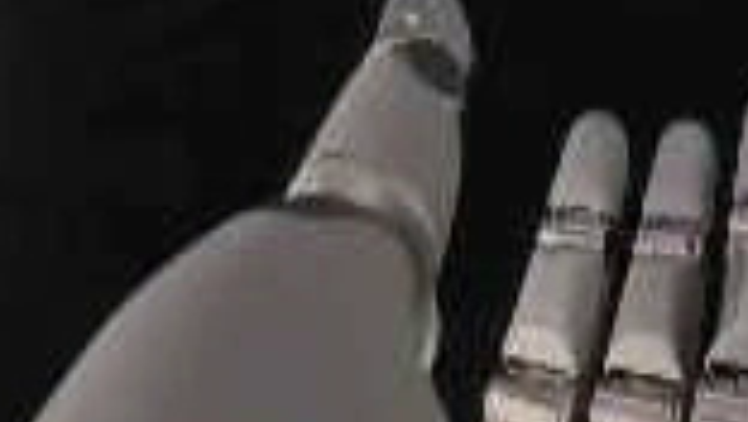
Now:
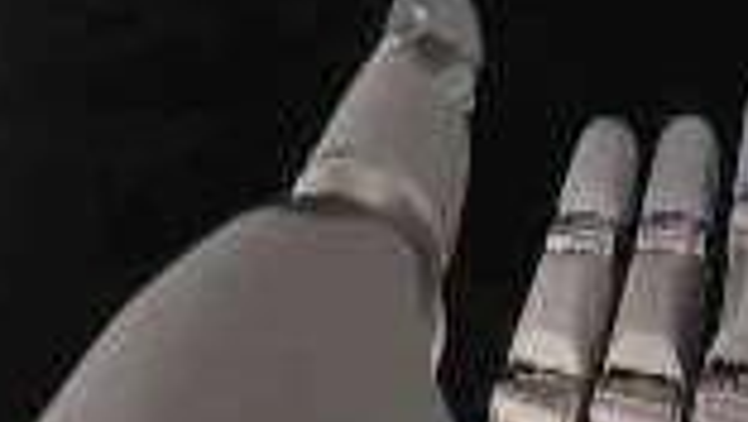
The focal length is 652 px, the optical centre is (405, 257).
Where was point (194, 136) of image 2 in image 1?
[207, 164]
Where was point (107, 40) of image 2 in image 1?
[122, 64]
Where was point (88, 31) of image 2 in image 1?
[103, 53]
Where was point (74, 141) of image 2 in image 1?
[87, 163]
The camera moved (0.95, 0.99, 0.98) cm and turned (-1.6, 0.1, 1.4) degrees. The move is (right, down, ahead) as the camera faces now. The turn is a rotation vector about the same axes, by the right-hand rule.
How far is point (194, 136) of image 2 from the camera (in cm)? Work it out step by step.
In image 1: (207, 164)
Lens distortion: too large to triangulate
Estimated depth: about 75.6 cm
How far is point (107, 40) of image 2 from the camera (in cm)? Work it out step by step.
In image 1: (122, 64)
Lens distortion: too large to triangulate
Estimated depth: about 86.0 cm
